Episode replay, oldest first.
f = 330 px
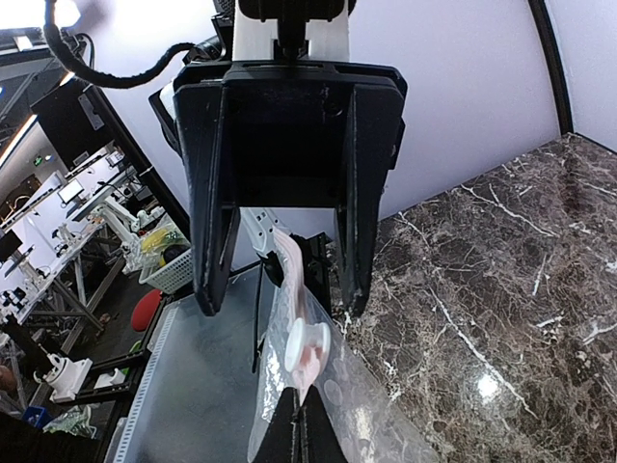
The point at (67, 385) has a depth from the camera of 28.2 inches.
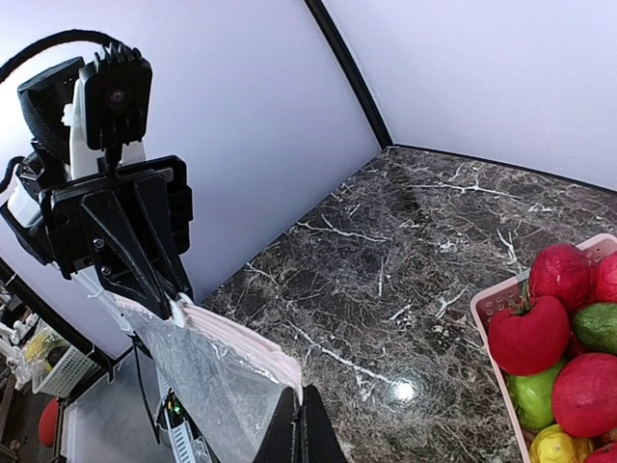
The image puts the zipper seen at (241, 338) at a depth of 4.4 inches.
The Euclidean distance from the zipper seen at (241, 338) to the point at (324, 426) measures 2.0 inches.
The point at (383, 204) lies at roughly 27.7 inches from the camera.
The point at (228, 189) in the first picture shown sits 5.0 inches from the camera.
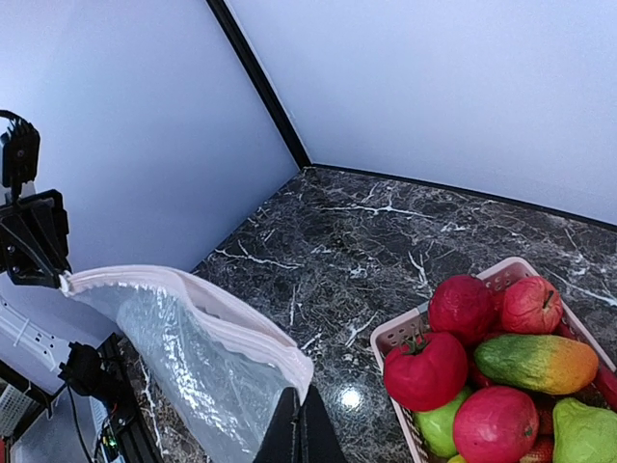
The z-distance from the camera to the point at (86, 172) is 24.4 inches.
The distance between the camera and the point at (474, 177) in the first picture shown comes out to 27.0 inches.
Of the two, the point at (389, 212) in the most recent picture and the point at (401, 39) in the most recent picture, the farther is the point at (389, 212) in the most recent picture.
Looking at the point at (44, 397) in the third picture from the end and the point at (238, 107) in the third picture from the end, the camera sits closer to the point at (238, 107) in the third picture from the end.
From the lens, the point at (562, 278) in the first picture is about 14.9 inches away.
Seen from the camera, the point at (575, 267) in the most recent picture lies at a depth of 14.1 inches.
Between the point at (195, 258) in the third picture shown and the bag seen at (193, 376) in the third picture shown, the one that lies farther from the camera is the point at (195, 258) in the third picture shown.
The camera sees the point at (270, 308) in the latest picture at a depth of 22.9 inches.
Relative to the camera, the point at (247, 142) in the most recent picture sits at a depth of 33.8 inches.
